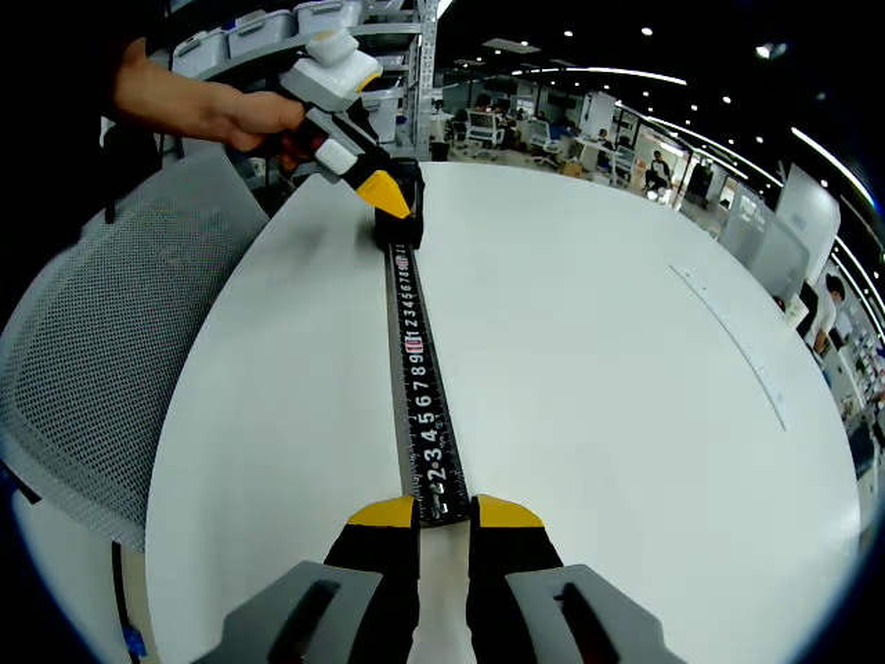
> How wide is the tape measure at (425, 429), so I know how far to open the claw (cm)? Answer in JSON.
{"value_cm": 2.5}
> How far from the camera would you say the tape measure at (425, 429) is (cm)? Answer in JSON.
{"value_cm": 13.7}
